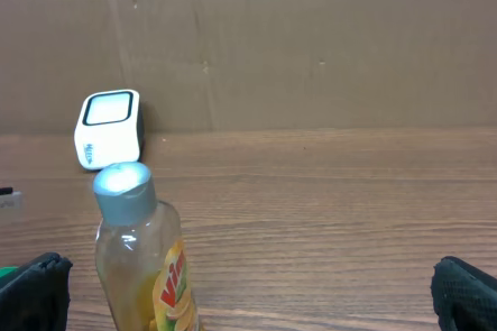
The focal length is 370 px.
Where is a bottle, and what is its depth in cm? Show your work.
Location: (141, 264)
Endpoints: (96, 267), (182, 248)
Span in pixels = √((182 - 96)² + (267 - 248)²) = 88 px
Real span ≈ 4.9 cm
Distance = focal length × real span / span in pixels = 370 × 4.9 / 88 = 20.6 cm
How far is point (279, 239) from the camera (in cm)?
38.4
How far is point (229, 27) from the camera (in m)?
0.58
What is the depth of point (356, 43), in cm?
56.6
